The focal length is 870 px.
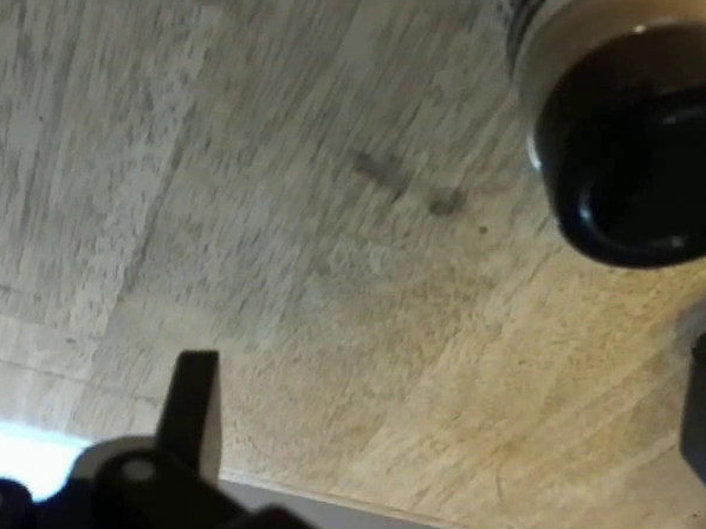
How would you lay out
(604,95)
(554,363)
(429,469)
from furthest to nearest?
(429,469) > (554,363) > (604,95)

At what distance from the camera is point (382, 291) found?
325 mm

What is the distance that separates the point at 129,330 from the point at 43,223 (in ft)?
0.197

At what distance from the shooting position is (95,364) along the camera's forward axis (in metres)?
0.349

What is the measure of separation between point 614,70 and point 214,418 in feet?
0.308

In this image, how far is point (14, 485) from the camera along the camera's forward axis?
0.108 m

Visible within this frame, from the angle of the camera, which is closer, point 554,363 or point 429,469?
point 554,363

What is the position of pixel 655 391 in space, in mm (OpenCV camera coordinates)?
(124, 53, 368)

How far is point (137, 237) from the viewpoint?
11.93 inches

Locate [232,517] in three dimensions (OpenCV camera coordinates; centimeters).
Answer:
(-1.4, 2.9, 9.9)

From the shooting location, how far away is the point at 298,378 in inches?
14.13

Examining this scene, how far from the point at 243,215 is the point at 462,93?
0.085 m

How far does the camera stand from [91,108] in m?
0.265

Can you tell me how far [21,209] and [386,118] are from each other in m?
0.128

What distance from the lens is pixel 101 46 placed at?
25.0 cm

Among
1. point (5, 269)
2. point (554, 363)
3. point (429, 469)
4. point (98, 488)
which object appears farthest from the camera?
point (429, 469)

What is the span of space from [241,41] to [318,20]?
0.076 feet

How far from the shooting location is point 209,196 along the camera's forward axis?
0.291 meters

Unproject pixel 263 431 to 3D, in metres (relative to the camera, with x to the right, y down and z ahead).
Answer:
(-0.041, 0.075, 0.385)

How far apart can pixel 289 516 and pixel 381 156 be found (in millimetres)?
196

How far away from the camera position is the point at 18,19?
243 millimetres

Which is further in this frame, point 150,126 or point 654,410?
point 654,410

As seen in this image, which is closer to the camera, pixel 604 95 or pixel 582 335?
pixel 604 95
